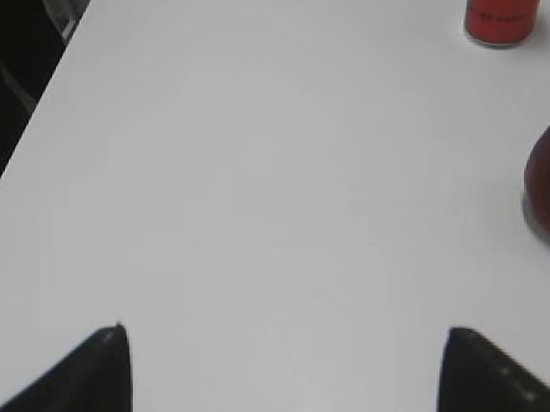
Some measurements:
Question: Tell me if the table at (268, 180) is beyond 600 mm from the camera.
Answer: Nope.

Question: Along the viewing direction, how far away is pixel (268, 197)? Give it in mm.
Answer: 414 mm.

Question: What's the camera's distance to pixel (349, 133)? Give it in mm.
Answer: 444 mm.

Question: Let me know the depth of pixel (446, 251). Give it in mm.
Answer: 375 mm.

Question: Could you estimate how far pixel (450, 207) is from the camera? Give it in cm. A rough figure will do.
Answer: 40 cm.

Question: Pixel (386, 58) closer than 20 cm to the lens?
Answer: Nope.

